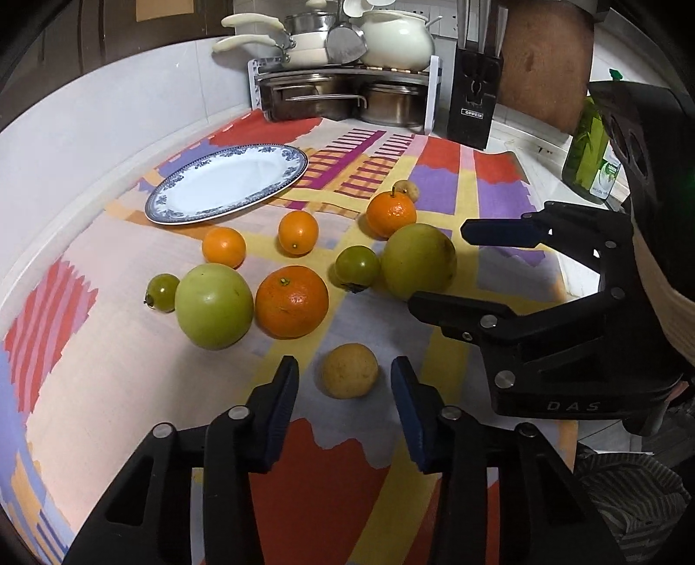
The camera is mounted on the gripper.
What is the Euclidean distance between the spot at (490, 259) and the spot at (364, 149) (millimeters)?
272 millimeters
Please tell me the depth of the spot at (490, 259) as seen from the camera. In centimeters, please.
19.1 centimeters
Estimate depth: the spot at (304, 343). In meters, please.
0.154 meters
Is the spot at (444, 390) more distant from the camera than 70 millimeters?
yes
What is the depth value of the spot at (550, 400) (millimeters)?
62 millimeters
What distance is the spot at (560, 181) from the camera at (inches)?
14.4 inches
